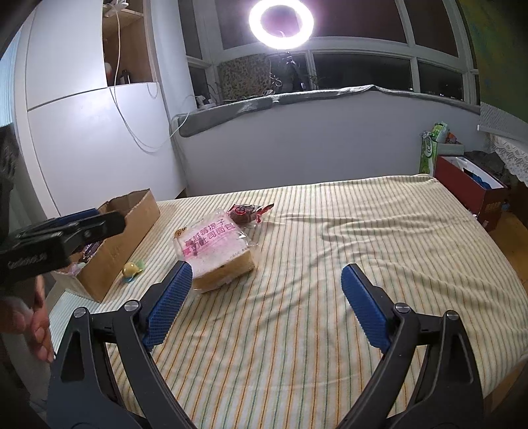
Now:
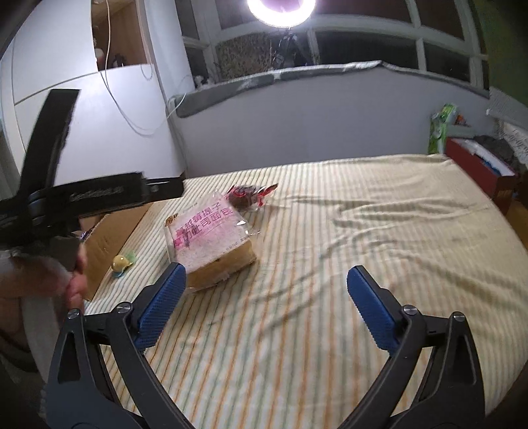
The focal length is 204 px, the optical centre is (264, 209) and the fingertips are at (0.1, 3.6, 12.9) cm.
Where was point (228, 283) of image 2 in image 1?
[230, 286]
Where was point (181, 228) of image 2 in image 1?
[189, 239]
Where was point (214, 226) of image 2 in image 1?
[219, 239]
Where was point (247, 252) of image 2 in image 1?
[247, 261]
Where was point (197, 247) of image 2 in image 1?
[204, 256]
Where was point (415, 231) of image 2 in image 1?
[395, 243]
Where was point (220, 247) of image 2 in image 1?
[224, 255]
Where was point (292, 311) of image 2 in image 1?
[285, 308]
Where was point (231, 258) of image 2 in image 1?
[233, 265]
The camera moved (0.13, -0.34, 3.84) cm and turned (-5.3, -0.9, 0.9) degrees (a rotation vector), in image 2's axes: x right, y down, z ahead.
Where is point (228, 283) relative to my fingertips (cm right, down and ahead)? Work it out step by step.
Match in image 1: (230, 286)
Lens distortion: too large to triangulate
Depth ≈ 18.5 cm
Right of the camera ≈ -3.5 cm
Down from the camera ≈ 7.1 cm
Offset = (right, down, depth) − fingertips = (-3.5, 7.1, 18.5) − (0.1, 3.6, 12.9) = (-3.6, 3.5, 5.6) cm
Would closing now pinch that exact spot? no
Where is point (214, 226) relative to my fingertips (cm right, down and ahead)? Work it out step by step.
Match in image 1: (219, 239)
Lens distortion: small
Without the rotation = (219, 239) rotated by (5.3, 0.9, -0.9) degrees = (223, 221)
Shift in x = 223 − 214 = 9 px, too small to triangulate
Depth ≈ 19.9 cm
Right of the camera = (x − centre x) × depth ÷ focal length = (214 − 264) × 19.9 ÷ 204 = -4.9 cm
Down from the camera = (y − centre y) × depth ÷ focal length = (226 − 209) × 19.9 ÷ 204 = 1.7 cm
Offset = (right, down, depth) − fingertips = (-4.9, 1.7, 19.9) − (0.1, 3.6, 12.9) = (-5.0, -1.9, 7.0) cm
Would closing now pinch that exact spot? no
